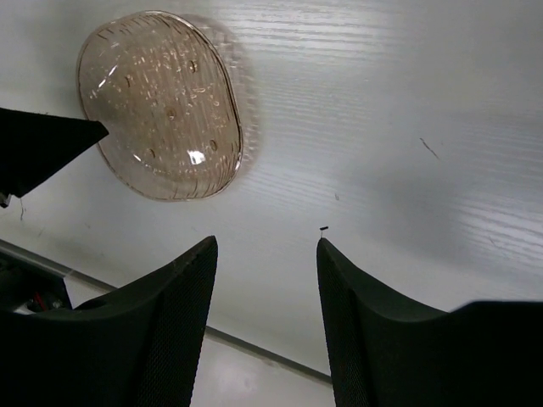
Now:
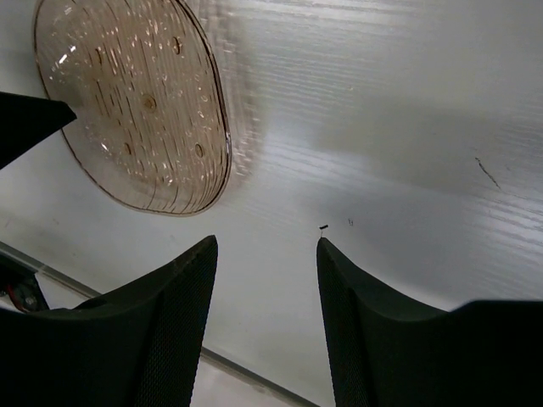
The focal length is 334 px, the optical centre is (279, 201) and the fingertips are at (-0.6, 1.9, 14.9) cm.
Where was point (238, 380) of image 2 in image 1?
[249, 355]
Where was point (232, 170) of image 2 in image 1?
[240, 157]
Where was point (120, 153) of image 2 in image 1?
[145, 156]
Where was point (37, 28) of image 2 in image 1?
[80, 66]
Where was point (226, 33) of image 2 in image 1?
[232, 54]
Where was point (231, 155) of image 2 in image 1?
[241, 144]
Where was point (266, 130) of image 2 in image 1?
[265, 123]
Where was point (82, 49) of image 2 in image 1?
[114, 78]
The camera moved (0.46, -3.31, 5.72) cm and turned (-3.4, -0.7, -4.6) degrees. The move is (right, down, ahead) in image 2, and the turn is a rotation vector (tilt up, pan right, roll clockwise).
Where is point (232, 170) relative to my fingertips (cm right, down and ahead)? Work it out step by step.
Match in image 1: (240, 157)
Lens distortion: small
Without the rotation = (240, 157) rotated by (3.4, 0.7, 4.6) degrees = (248, 134)
Disparity in y = 134 - 170 = -36 px
Pixels from centre = 134 - 201 = -67 px
Depth = (focal length * move down - pixels from centre * move ahead) / disparity = (334 * (-3.31) - (-67) * 5.72) / (-36) = (-1105.54 - (-383.24)) / (-36) = -722.3 / (-36) = 20.1 cm
Right of the camera = (x - centre x) * depth / focal length = (232 - 279) * 20.1 / 334 = -2.8 cm
Down from the camera = (y - centre y) * depth / focal length = (170 - 201) * 20.1 / 334 = -1.9 cm
From the fingertips = (right, down, depth) - fingertips = (-2.8, -1.9, 20.1) - (-0.6, 1.9, 14.9) = (-2.2, -3.8, 5.2) cm
Would closing now pinch that exact spot? no
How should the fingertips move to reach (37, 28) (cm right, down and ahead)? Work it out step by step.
Match in image 1: (80, 66)
Lens distortion: small
Without the rotation = (80, 66) rotated by (3.4, 0.7, 4.6) degrees = (93, 28)
Disparity in x = 93 - 37 = 56 px
Pixels from centre = 93 - 279 = -186 px
Depth = (focal length * move right - pixels from centre * move ahead) / disparity = (334 * 0.46 - (-186) * 5.72) / 56 = (153.64 - (-1063.92)) / 56 = 1217.56 / 56 = 21.7 cm
Right of the camera ≈ -15.9 cm
Down from the camera ≈ -11.4 cm
From the fingertips = (right, down, depth) - fingertips = (-15.9, -11.4, 21.7) - (-0.6, 1.9, 14.9) = (-15.3, -13.3, 6.8) cm
Would closing now pinch that exact spot? no
